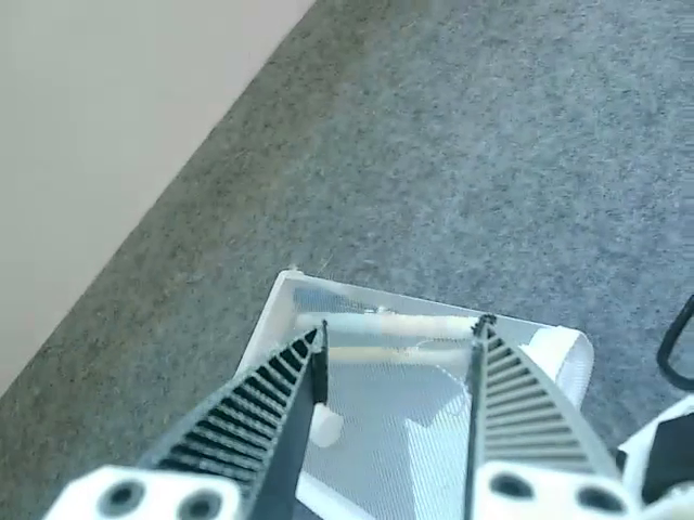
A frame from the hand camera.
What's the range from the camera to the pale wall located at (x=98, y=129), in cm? about 42.6 centimetres
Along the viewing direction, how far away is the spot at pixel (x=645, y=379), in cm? about 25.8 centimetres
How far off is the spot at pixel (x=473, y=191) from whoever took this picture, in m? about 0.351 metres
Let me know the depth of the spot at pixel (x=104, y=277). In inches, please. about 18.3 inches
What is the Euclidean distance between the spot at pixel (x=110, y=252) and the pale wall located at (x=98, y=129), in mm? about 117 millimetres
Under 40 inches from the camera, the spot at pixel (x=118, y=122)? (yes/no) yes
